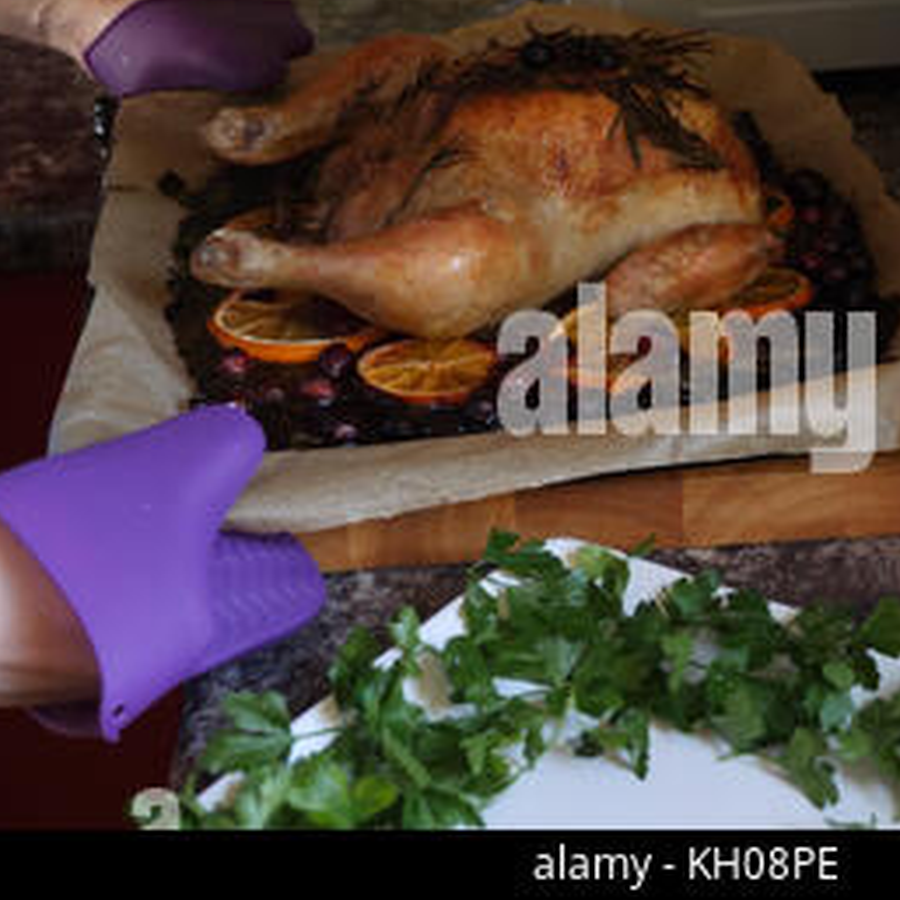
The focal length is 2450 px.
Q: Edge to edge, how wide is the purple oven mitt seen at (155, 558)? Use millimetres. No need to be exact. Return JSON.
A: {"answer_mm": 97}
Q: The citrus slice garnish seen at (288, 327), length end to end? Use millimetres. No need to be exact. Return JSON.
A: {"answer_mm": 79}
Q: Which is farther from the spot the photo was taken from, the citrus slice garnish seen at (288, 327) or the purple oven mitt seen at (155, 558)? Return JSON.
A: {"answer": "citrus slice garnish"}
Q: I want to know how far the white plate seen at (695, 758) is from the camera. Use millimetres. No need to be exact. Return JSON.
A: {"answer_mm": 831}
